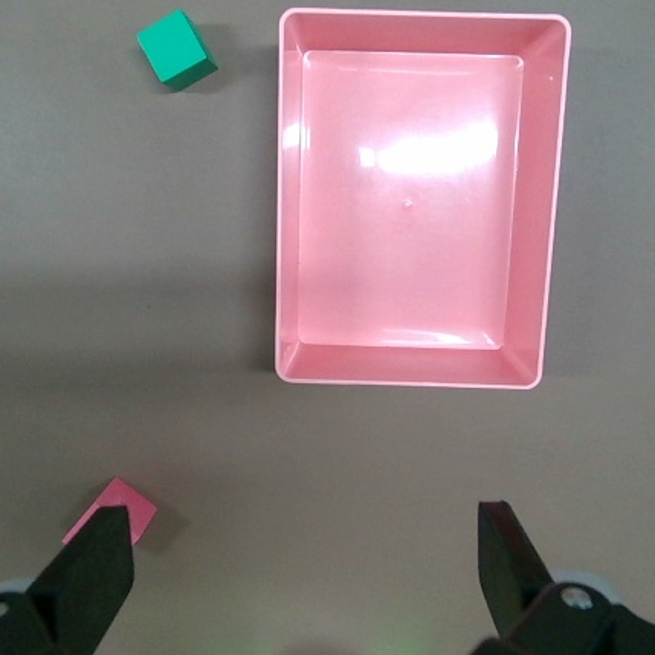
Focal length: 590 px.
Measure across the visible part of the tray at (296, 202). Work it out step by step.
True span: about 32.8 cm
Edge pixels: (414, 386), (425, 12)
Span in pixels = sqrt((425 - 414)^2 + (386 - 12)^2) = 374 px
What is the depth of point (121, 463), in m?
0.666
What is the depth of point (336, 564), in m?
0.682
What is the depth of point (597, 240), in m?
0.608
